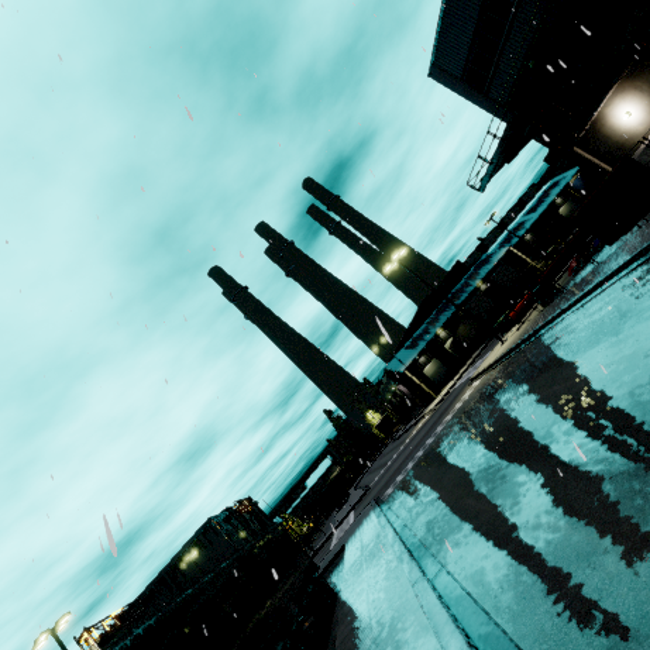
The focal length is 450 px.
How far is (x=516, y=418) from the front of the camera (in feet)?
44.6

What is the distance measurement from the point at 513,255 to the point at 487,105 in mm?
53194

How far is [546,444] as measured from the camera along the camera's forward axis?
9542mm

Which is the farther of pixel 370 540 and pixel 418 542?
pixel 370 540

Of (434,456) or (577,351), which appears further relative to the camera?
(434,456)

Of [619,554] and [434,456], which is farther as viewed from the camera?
[434,456]

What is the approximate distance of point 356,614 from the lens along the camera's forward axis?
1218 centimetres

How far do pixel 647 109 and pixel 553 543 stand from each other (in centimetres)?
2409

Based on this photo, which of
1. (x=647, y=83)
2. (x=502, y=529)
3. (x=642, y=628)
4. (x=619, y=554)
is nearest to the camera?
(x=642, y=628)

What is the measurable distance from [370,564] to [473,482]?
17.4 ft

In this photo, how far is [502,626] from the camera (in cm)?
599

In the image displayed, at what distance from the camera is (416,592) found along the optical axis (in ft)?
29.4

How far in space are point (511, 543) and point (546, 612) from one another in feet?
7.47

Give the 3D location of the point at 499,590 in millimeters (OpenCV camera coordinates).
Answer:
(2574, 3838, 6774)

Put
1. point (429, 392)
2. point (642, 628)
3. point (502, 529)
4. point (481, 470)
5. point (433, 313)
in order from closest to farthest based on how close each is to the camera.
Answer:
point (642, 628) < point (502, 529) < point (481, 470) < point (429, 392) < point (433, 313)

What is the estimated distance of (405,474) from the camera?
95.1ft

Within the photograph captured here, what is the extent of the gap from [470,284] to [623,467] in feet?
202

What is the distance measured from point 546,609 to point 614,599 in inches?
43.3

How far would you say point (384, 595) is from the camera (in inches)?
434

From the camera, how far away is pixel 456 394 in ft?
132

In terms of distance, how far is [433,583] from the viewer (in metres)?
9.29

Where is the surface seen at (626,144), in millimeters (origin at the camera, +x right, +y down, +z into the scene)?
(16314, -9759, 23740)

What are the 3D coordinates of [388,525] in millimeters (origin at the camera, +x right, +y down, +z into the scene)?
(2541, 7730, 17977)
